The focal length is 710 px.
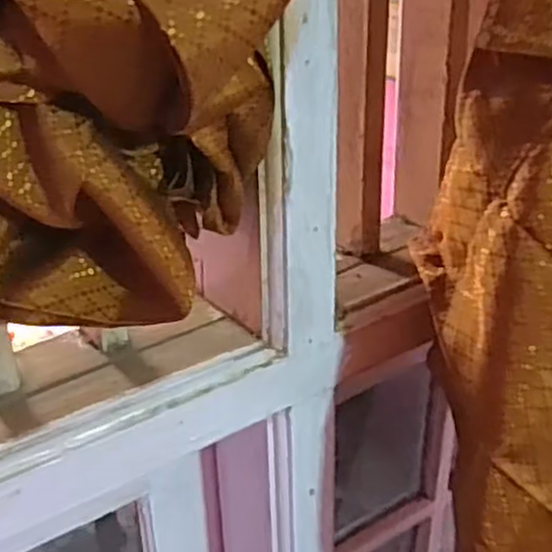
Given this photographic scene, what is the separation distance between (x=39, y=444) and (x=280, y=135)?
189mm

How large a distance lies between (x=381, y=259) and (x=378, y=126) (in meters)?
0.091

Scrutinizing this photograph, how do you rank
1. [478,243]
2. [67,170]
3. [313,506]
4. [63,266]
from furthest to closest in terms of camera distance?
1. [313,506]
2. [478,243]
3. [63,266]
4. [67,170]

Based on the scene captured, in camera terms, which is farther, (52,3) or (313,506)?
(313,506)

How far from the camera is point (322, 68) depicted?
0.349 meters

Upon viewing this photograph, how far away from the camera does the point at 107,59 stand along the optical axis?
0.227m

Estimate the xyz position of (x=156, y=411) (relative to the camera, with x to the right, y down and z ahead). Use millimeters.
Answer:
(-63, 70, 373)

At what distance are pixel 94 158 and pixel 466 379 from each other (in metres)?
0.220

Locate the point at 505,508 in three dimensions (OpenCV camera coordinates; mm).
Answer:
(109, 111, 382)

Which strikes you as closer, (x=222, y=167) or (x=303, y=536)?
(x=222, y=167)

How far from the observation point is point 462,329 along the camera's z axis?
388mm

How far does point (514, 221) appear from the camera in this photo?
0.350 m

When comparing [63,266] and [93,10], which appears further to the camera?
[63,266]

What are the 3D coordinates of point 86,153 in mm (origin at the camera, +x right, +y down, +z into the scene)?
(-75, -48, 269)

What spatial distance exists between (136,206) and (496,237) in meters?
0.176

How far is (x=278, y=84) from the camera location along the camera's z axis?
339 millimetres

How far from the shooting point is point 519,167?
0.349m

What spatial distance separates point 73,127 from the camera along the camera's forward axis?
0.860ft

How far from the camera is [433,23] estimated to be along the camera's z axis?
0.472 metres

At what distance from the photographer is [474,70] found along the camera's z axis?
35.6 cm

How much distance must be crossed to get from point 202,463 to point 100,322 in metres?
0.232

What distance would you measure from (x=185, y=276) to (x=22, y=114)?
9.7cm

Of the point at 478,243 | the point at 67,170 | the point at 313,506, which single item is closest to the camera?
the point at 67,170
